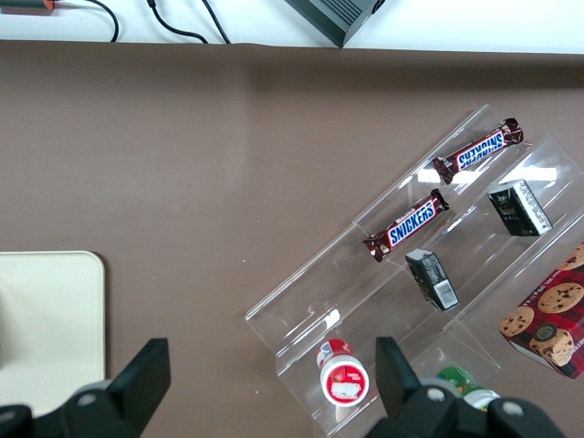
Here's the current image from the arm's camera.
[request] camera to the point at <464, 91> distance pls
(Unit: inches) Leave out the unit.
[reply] 24.0
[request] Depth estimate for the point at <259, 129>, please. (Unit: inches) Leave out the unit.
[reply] 23.4
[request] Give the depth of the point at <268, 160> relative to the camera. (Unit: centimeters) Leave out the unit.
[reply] 59.2
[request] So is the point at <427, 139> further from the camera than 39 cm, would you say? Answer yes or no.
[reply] yes
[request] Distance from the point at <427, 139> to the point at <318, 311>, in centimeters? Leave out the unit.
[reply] 33.8
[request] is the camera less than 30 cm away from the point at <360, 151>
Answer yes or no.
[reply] no
